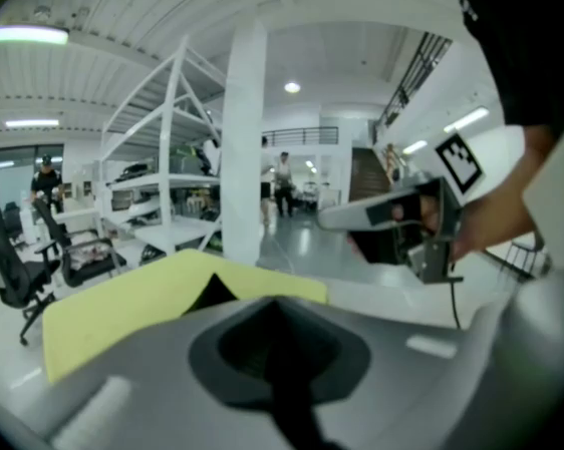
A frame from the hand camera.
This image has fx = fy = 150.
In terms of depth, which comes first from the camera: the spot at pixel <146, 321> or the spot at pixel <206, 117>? The spot at pixel <146, 321>.
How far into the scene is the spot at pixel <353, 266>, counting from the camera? 1.403m.
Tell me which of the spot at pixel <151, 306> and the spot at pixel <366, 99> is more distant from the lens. The spot at pixel <366, 99>.
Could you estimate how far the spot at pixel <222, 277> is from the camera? 0.464m.
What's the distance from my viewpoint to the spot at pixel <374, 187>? 3.494m.
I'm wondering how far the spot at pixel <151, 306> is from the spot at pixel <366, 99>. 8.023m.
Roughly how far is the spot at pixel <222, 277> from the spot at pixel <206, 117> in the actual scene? 1.050m.
